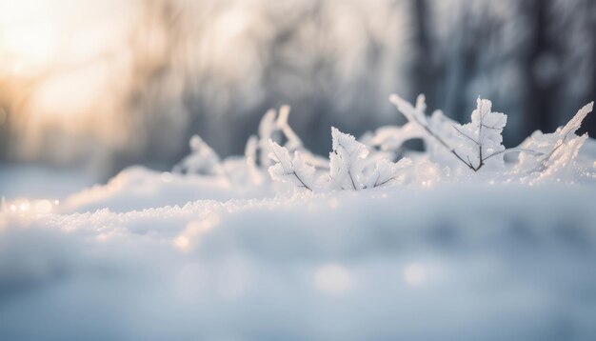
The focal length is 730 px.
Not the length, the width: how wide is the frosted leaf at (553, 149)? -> 0.026 m
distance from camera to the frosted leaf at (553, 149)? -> 0.386 m
